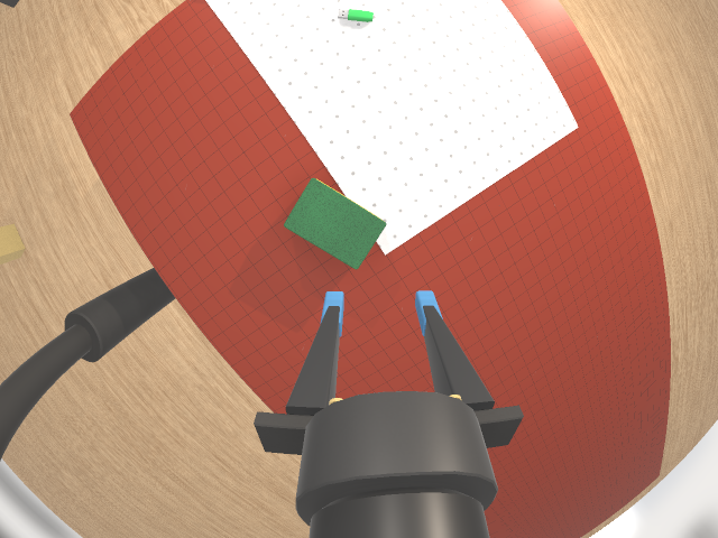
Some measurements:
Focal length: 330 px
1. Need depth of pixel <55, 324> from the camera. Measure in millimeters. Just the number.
1159
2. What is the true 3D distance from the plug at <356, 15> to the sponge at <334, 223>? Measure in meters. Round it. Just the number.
0.26
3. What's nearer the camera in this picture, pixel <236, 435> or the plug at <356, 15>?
plug at <356, 15>
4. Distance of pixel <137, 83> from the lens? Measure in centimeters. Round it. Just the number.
31
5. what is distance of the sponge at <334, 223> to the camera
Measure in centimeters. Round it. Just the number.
34
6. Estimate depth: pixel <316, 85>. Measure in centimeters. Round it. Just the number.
34
